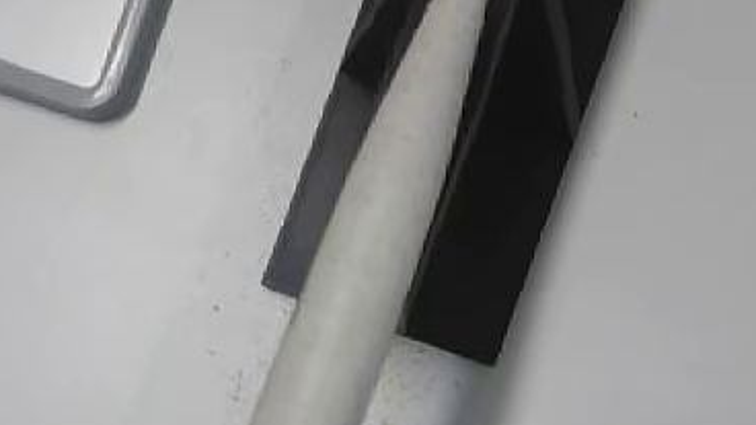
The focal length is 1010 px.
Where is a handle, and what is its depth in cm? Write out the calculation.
Position in the image: (325, 370)
Opposite edges: (308, 279), (400, 313)
Apparent size = sqrt((400 - 308)**2 + (313 - 279)**2) = 98 px
True size ~ 1.8 cm
Depth = focal length * true size / apparent size = 1010 * 1.8 / 98 = 18.6 cm
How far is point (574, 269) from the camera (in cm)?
31.8
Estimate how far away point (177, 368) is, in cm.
32.0
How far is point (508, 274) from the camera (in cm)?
31.5
